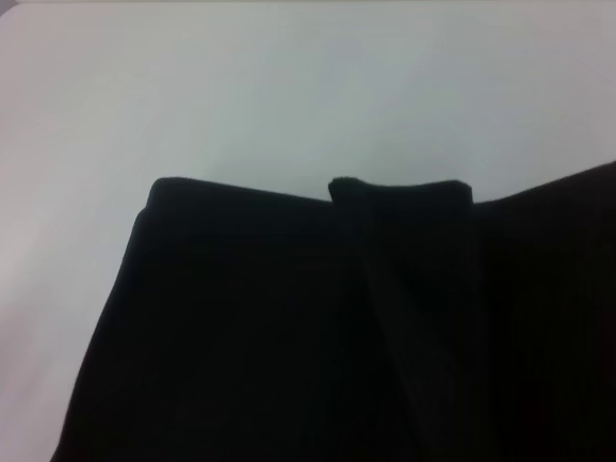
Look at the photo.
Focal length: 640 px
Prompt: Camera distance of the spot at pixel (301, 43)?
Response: about 0.412 m

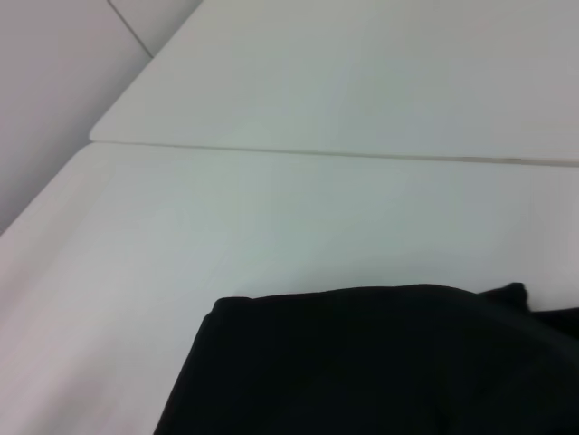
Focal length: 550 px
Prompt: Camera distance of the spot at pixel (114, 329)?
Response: about 0.460 m

